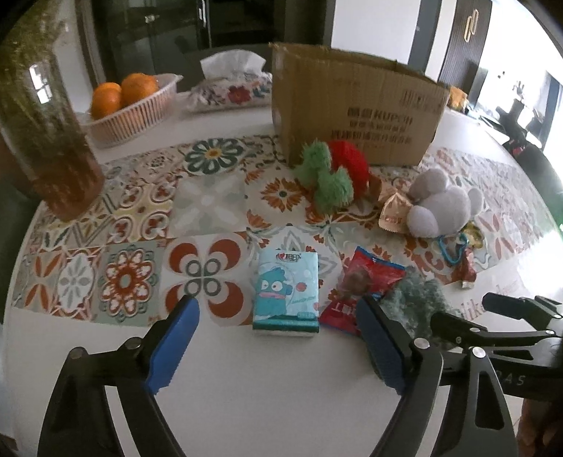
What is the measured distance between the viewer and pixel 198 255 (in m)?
0.22

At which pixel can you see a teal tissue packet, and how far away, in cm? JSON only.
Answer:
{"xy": [285, 289], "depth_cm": 17.6}

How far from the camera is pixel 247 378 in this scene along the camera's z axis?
0.15m

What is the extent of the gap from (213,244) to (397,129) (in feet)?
0.91

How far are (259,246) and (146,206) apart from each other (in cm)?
16.4

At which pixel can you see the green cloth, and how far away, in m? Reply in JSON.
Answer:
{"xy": [415, 300], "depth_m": 0.167}

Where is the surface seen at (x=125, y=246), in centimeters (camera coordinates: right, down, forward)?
(-18.6, 1.9, 22.1)

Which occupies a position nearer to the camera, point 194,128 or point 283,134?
point 283,134

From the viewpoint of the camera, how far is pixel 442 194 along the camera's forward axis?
0.22 m

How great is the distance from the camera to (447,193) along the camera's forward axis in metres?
0.22

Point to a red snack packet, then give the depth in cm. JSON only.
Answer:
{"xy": [364, 285], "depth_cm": 18.4}

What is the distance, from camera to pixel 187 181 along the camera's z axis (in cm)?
28.4

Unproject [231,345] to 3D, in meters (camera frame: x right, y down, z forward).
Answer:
(-0.043, 0.100, 0.171)

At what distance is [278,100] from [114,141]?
1.131 feet

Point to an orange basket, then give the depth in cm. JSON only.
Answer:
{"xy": [130, 109], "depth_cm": 30.9}

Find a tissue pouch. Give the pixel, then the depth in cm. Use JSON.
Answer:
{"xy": [232, 87], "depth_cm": 38.0}

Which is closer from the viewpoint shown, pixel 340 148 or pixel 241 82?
pixel 340 148

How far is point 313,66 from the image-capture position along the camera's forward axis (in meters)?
0.18

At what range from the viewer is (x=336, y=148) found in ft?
0.76

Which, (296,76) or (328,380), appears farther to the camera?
(296,76)

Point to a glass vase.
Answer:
(49, 142)

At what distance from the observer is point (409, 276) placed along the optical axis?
185 mm

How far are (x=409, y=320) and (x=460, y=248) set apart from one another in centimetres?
14.7
